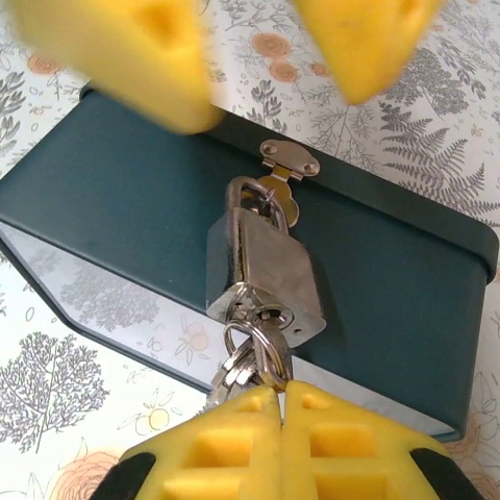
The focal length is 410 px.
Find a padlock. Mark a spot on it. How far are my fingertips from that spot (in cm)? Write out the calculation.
Where the fingertips would meet: at (281, 404), depth ≈ 9.3 cm
Padlock: at (259, 275), depth ≈ 9.6 cm
Forward = object depth - fingertip depth = 9.6 - 9.3 = 0.3 cm
Right of the fingertips ≈ -0.5 cm
Down from the fingertips ≈ -3.0 cm
Straight-line distance = √(forward² + right² + down²) = √(0.3² + (-0.5)² + (-3.0)²) = 3.1 cm
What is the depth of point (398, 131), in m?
0.37
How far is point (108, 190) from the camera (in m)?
0.13
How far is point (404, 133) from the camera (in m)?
0.37
